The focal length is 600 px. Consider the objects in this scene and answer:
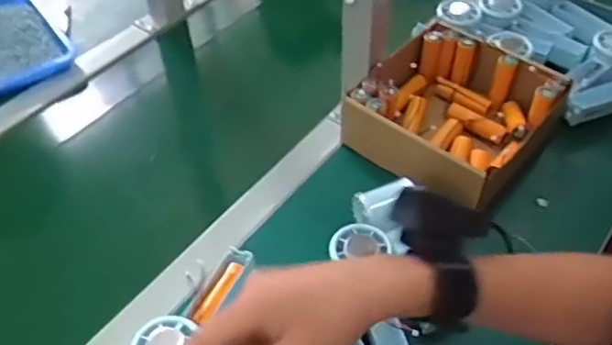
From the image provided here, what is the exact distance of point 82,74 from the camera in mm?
840

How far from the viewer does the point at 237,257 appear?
57.9 centimetres

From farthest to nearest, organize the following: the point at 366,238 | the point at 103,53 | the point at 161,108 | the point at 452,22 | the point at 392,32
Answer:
the point at 392,32
the point at 161,108
the point at 103,53
the point at 452,22
the point at 366,238

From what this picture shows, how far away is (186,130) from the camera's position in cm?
100.0

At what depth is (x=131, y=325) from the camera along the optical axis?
569 mm

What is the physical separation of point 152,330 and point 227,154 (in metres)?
0.559

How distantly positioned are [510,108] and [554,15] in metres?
0.194

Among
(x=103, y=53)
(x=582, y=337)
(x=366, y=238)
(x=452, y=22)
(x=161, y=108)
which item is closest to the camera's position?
(x=582, y=337)

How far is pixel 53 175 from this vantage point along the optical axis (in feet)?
3.261

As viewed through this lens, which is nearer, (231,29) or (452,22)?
(452,22)

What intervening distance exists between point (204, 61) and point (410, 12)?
0.385m

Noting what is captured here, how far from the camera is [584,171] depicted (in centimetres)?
71.0

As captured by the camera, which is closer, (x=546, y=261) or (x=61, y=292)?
(x=546, y=261)

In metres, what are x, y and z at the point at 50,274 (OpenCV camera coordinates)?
(-0.436, 0.175, 1.026)

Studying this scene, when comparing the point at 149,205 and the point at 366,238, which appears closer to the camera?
the point at 366,238

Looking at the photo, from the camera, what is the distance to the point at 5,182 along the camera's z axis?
967 mm

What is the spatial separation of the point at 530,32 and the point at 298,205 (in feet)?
1.346

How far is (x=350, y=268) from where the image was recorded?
0.384 m

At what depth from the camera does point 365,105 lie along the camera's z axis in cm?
65.4

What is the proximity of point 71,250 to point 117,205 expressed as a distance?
0.111 metres

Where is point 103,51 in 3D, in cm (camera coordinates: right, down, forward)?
(-29.2, -17.3, 86.4)

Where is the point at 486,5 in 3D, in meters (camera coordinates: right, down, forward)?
(0.248, -0.229, 0.825)

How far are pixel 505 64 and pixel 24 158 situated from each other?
737mm
